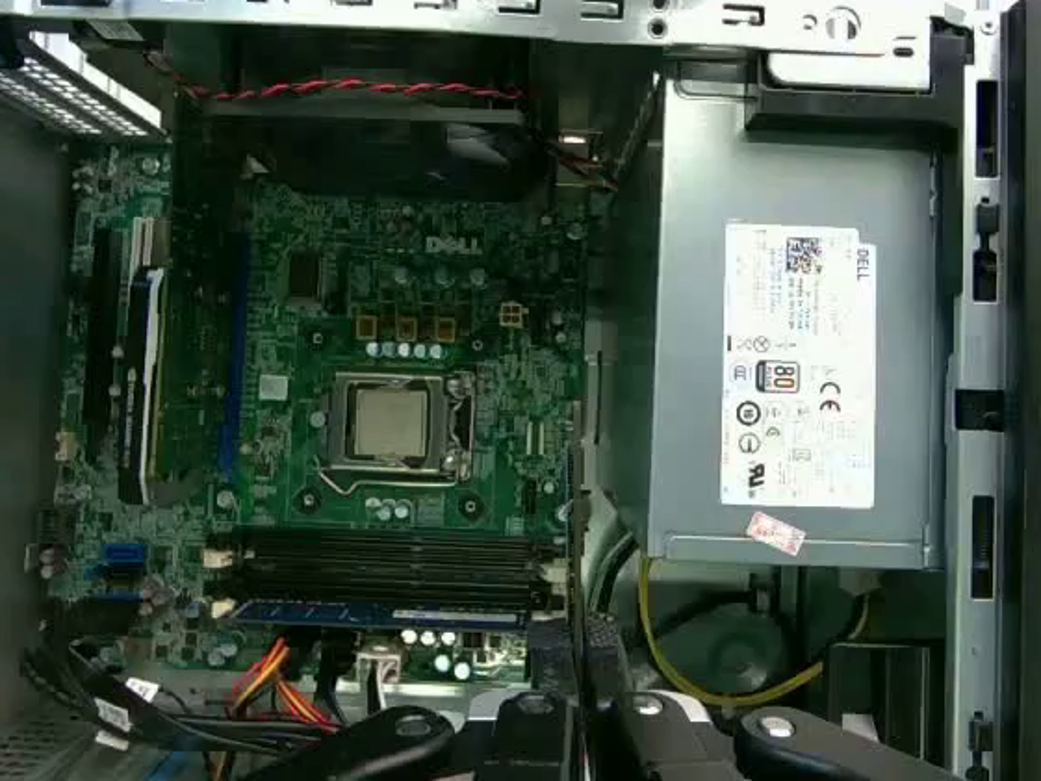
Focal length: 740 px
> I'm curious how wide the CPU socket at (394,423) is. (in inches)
1.8 in
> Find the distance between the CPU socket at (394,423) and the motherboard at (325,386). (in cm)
3.7 cm
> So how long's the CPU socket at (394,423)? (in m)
0.065 m
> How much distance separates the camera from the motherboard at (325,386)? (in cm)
34.2 cm
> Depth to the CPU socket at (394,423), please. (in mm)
336 mm
